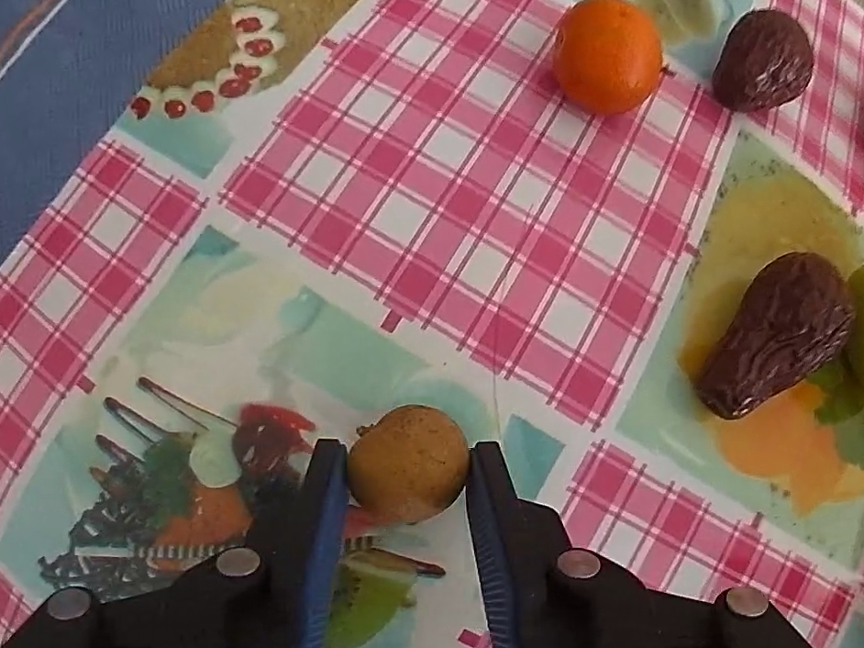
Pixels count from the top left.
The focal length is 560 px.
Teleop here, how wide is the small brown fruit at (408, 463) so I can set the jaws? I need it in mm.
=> 26 mm
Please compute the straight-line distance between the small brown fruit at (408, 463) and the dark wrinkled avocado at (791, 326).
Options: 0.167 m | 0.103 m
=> 0.103 m
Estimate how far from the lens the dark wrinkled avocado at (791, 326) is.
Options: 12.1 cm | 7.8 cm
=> 12.1 cm
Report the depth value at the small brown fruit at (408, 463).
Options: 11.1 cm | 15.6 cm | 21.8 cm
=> 11.1 cm
